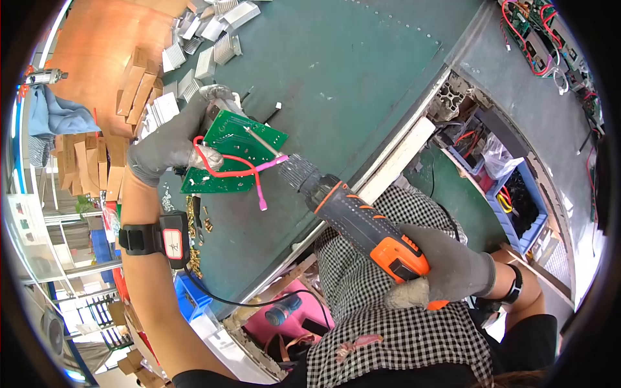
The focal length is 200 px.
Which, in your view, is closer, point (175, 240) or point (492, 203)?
point (175, 240)

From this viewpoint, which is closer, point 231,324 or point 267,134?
point 267,134

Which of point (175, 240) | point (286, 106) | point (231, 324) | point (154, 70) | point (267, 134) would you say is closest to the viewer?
point (175, 240)

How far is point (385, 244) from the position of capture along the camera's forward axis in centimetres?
15.7

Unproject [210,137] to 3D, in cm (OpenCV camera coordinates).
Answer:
(-10.5, -5.3, 19.5)

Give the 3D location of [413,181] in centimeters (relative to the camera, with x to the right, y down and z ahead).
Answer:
(52.4, -2.4, 88.2)

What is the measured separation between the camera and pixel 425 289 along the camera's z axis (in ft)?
0.41

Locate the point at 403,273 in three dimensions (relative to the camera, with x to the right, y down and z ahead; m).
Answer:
(0.081, 0.074, 0.142)

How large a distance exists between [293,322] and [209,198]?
0.74 meters

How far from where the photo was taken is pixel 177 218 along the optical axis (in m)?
0.19

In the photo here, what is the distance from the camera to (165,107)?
39.4 cm

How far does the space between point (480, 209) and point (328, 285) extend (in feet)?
2.84

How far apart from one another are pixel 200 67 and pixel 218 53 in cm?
7.2

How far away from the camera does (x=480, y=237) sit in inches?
27.38

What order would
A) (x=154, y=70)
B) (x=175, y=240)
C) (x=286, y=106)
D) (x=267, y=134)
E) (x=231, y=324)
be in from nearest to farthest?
(x=175, y=240) → (x=267, y=134) → (x=286, y=106) → (x=231, y=324) → (x=154, y=70)

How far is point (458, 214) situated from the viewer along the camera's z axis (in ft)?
2.58

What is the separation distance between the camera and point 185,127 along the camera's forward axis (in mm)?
195

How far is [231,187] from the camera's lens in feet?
0.97

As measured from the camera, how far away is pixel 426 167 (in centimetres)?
85.8

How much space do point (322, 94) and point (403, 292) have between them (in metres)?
0.28

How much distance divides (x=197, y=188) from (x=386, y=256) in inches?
9.28

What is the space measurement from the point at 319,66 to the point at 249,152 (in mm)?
179

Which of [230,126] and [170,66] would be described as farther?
[170,66]
